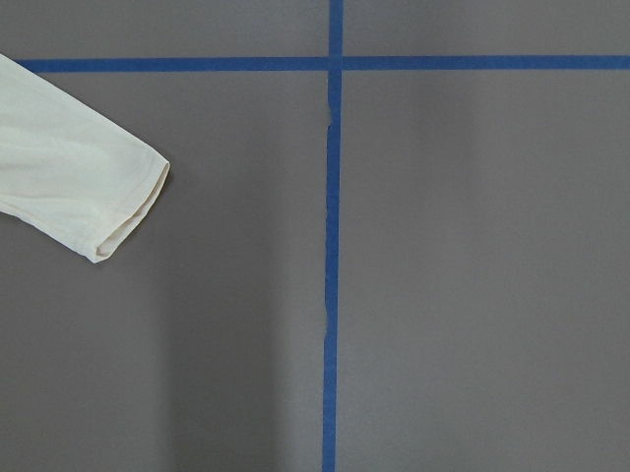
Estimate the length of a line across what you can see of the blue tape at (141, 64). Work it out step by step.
Actual span: about 23.3 cm
Edge pixels: (23, 66), (328, 63)
Span in pixels = sqrt((328 - 23)^2 + (66 - 63)^2) = 305 px
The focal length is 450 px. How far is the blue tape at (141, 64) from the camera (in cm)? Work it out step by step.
Distance from the camera = focal length * actual span / span in pixels = 450 * 23.3 / 305 = 34.4 cm
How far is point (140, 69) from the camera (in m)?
0.342
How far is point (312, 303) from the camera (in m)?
0.343
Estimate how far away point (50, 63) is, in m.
0.345
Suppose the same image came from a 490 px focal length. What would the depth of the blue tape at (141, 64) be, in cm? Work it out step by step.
Distance from the camera = focal length * actual span / span in pixels = 490 * 23.3 / 305 = 37.4 cm
